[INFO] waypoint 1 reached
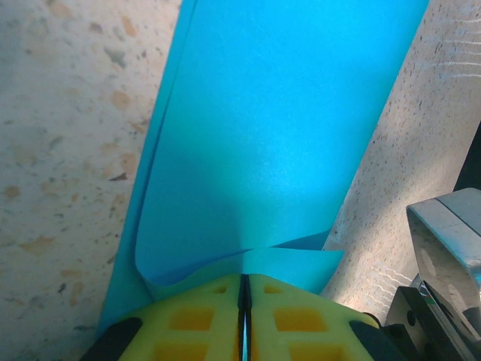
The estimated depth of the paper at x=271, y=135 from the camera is eight centimetres.
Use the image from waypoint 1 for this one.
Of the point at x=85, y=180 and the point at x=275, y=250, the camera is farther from the point at x=275, y=250.
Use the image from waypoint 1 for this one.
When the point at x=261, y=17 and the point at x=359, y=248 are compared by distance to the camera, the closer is the point at x=261, y=17.
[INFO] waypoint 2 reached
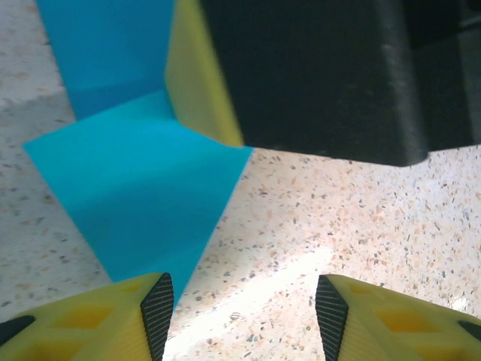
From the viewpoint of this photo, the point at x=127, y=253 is eleven centimetres away.
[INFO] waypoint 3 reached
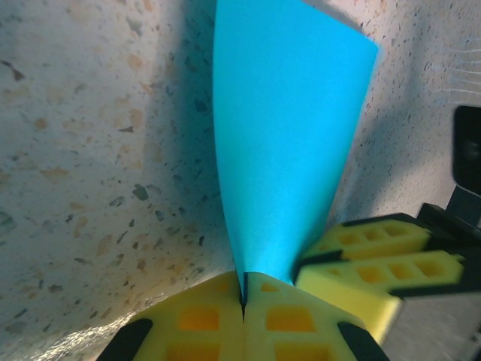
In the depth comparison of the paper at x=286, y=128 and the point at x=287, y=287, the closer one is the point at x=287, y=287.
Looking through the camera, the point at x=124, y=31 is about six centimetres away.
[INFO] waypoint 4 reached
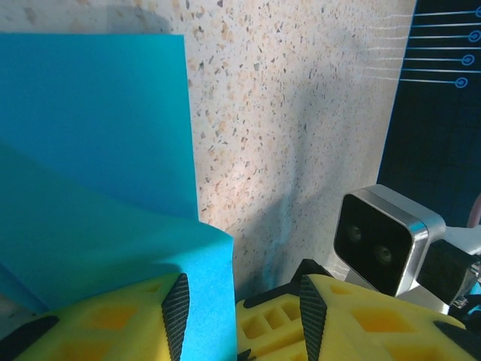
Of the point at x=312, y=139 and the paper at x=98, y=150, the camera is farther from the point at x=312, y=139.
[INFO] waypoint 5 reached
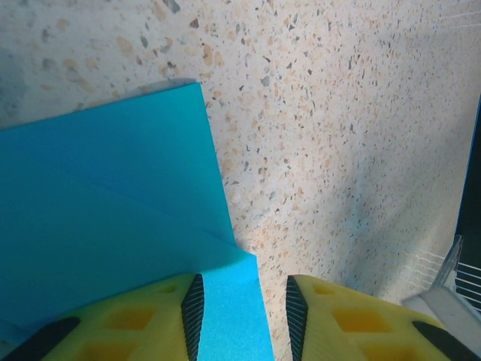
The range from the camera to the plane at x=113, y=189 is seven centimetres.
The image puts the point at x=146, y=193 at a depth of eight centimetres.
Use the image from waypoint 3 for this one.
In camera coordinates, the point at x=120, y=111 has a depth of six centimetres.
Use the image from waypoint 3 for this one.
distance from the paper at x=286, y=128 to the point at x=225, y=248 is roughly five centimetres
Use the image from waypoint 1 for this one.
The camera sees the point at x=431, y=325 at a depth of twelve centimetres.
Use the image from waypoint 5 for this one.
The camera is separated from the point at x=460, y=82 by thirty-one centimetres.
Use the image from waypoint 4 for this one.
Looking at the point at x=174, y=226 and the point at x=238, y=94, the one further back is the point at x=238, y=94.
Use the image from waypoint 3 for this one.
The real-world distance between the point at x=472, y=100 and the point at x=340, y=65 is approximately thirty-two centimetres.
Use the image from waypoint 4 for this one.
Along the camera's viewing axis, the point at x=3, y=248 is six centimetres out.
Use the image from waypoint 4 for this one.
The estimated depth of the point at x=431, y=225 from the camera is twelve centimetres.
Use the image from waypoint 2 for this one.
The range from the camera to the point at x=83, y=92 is twelve centimetres.
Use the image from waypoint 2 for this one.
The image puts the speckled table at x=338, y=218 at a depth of sixteen centimetres.
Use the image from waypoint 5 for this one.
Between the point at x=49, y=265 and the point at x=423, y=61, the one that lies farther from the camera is the point at x=423, y=61.
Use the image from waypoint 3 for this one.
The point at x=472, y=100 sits thirty-three centimetres from the camera.
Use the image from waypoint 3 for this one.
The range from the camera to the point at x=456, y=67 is twenty-three centimetres.
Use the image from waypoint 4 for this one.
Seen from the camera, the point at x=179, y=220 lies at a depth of nine centimetres.
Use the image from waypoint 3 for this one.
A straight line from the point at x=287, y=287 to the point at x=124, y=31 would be seven centimetres long.
